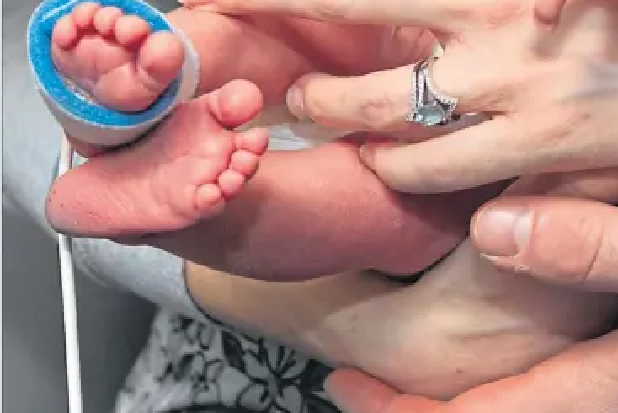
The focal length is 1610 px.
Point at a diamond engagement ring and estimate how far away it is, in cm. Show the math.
Pixel: (428, 98)
Endpoints: (418, 63), (438, 125)
Apparent span = √((438 − 418)² + (125 − 63)²) = 65 px
Physical span ≈ 1.8 cm
Distance from the camera = focal length × physical span ÷ apparent span = 1610 × 1.8 ÷ 65 = 44.6 cm
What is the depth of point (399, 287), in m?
0.517
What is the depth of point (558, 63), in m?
0.432
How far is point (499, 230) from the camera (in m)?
0.448
